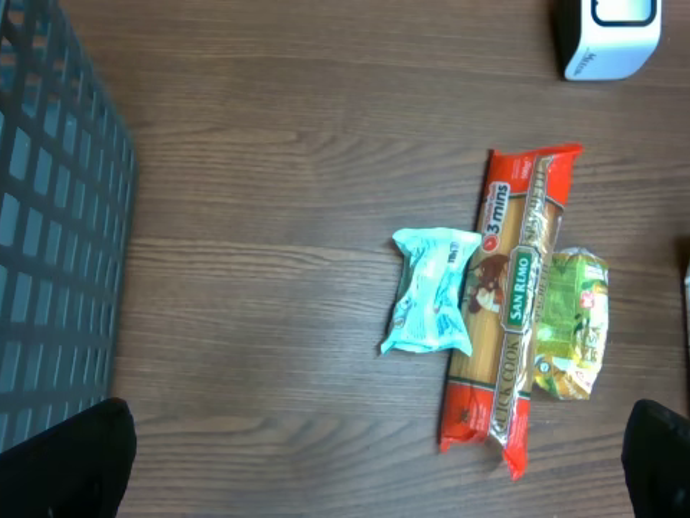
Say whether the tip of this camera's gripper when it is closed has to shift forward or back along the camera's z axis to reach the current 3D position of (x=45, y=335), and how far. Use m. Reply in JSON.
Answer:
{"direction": "forward", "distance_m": 0.207}

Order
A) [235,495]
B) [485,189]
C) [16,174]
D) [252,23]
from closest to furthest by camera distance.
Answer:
[16,174] → [235,495] → [485,189] → [252,23]

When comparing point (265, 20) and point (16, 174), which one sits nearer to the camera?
point (16, 174)

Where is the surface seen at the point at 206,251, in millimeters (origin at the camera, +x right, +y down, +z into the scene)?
(-134, -8, 463)

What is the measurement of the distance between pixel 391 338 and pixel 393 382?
0.047m

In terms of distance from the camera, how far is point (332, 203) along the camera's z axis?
477 millimetres

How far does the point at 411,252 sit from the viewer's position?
1.432ft

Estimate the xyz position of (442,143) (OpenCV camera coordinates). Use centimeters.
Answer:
(10.5, -12.4, 49.6)

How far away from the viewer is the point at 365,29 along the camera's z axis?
0.527m

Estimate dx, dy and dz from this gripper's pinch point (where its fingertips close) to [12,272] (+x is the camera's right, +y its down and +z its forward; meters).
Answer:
(-0.185, -0.027, 0.167)

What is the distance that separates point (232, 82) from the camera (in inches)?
19.94

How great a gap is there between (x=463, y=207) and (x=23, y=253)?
1.219ft

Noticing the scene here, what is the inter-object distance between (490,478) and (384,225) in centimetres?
26.0

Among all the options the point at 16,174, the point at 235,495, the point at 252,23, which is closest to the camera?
the point at 16,174

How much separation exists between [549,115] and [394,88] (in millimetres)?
177

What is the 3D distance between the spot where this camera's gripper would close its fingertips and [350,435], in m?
0.355

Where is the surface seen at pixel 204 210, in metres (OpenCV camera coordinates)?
(-0.138, -0.048, 0.473)

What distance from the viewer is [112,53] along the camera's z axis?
511 millimetres

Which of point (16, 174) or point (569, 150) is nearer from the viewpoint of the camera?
point (16, 174)

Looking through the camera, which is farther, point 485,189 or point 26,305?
point 485,189

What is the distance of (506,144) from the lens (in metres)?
0.498

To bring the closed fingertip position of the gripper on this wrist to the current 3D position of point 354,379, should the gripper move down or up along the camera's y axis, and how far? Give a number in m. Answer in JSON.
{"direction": "down", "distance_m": 0.079}

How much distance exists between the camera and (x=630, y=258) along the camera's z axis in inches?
18.52

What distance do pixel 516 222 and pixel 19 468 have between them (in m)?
0.423

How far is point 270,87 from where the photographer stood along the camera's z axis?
50.6cm

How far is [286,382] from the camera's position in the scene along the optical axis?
17.21 inches

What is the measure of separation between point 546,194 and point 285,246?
256 millimetres
